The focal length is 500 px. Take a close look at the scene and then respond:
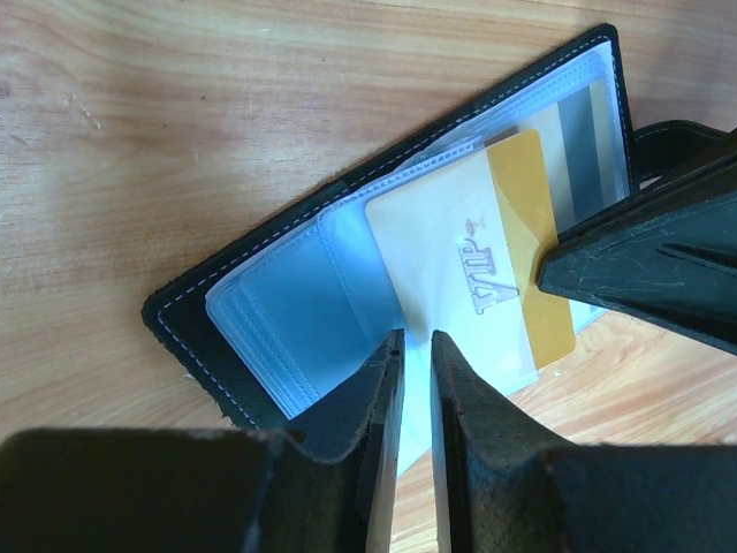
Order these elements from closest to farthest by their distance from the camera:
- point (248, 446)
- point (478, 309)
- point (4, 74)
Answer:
point (248, 446), point (4, 74), point (478, 309)

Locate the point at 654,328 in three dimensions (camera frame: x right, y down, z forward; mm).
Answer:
(137, 25, 225)

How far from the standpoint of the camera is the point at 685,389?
0.862 feet

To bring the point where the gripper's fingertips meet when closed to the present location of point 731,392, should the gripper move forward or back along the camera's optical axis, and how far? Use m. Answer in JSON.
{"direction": "forward", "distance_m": 0.146}

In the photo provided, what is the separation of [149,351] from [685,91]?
0.661 ft

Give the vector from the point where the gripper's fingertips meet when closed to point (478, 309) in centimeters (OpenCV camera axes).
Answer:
(2.1, -0.9, 0.5)

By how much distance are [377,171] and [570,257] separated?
63 millimetres

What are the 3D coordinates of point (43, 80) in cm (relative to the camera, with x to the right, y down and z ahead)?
(-6.1, -3.7, 10.0)

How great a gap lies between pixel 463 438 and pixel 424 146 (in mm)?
87

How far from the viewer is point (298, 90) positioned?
120 mm

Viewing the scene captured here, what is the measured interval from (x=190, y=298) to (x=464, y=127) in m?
0.085

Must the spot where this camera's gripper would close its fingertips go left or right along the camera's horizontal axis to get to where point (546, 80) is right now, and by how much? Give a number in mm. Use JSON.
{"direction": "right", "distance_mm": 39}

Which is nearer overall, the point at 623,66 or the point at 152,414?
the point at 152,414

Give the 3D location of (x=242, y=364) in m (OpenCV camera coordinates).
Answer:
(-0.032, 0.023, 0.133)

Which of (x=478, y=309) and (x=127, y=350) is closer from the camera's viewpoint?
(x=127, y=350)

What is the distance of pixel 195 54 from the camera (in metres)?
0.109

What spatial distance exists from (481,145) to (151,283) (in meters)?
0.093

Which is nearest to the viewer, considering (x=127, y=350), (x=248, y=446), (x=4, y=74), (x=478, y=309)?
(x=248, y=446)

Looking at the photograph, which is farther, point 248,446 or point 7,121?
point 7,121

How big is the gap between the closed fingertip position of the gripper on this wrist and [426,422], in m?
0.035

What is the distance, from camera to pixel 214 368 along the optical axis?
0.130 m

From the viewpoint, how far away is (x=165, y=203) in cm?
11.7

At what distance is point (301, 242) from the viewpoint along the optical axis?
0.131 m

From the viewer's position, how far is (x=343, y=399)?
9.2 cm

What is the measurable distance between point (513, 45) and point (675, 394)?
0.220 meters

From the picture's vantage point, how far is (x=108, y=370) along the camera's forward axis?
12.4 centimetres

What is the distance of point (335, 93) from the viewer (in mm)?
124
